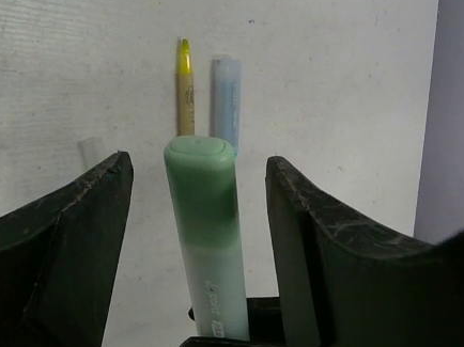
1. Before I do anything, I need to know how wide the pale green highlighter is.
2.1 cm wide.
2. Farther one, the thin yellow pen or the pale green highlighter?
I think the thin yellow pen.
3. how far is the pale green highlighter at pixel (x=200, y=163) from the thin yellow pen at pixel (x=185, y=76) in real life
About 18.9 cm.
